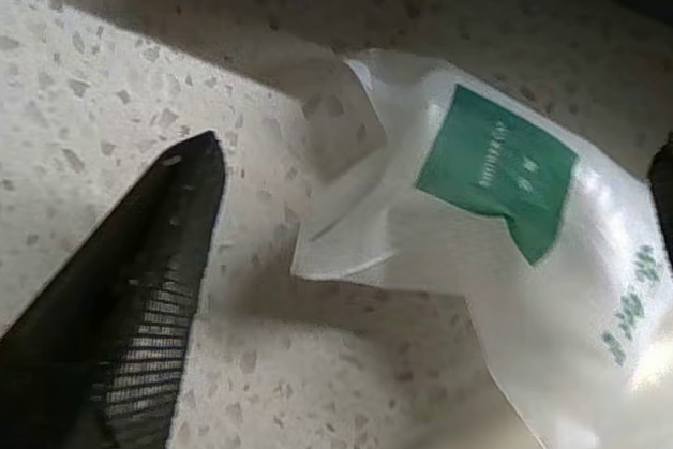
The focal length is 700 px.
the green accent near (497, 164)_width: 0.027 m
